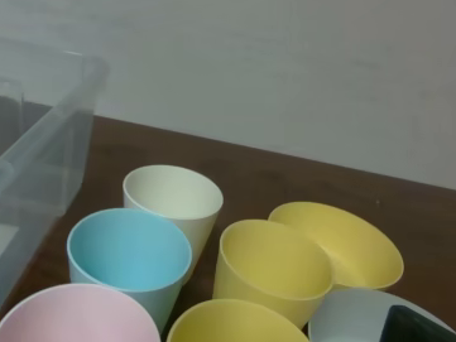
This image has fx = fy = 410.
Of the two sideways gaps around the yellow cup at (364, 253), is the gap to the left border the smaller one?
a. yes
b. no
b. no
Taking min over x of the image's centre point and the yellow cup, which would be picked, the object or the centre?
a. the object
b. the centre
b. the centre
